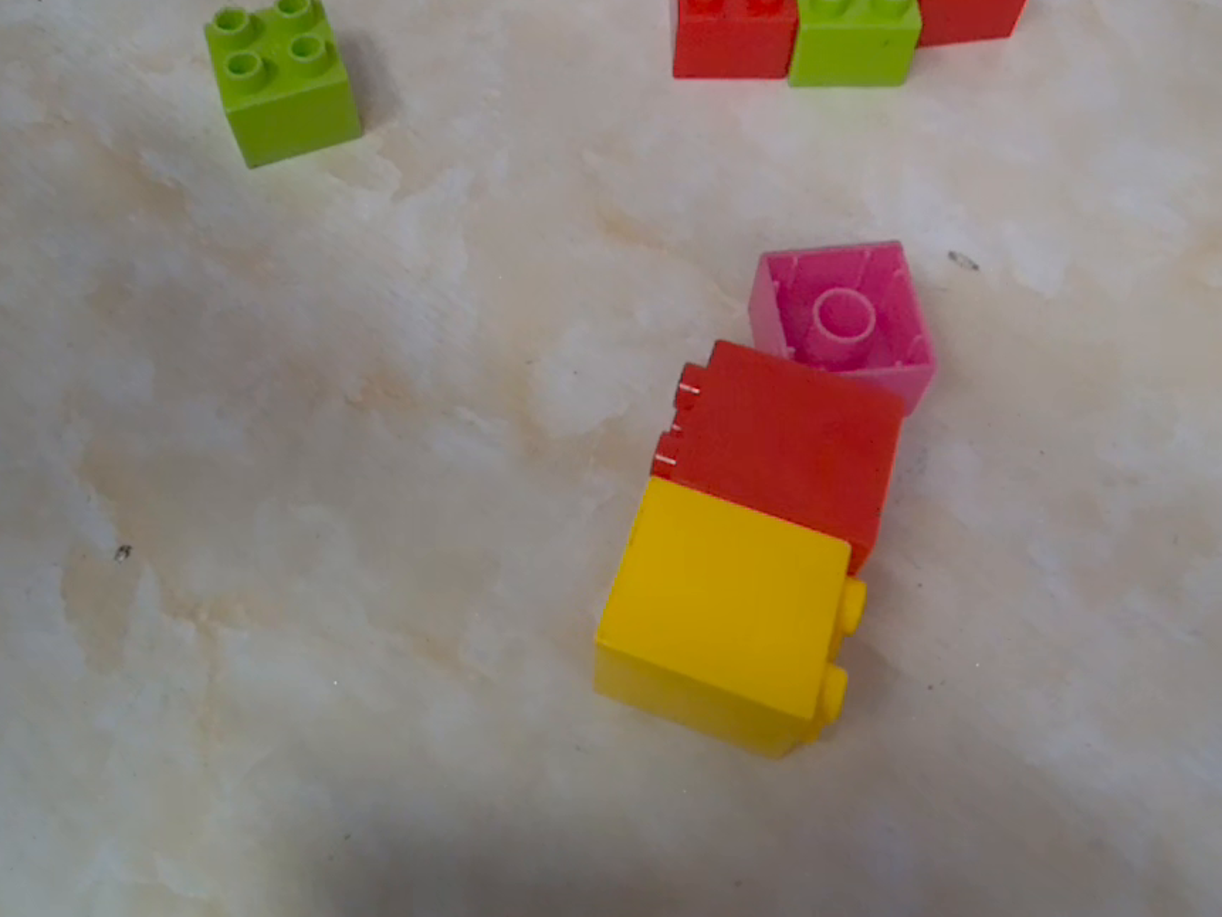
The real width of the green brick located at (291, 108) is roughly three centimetres.
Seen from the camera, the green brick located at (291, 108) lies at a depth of twenty-four centimetres.
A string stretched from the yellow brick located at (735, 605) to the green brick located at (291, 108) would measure sixteen centimetres.
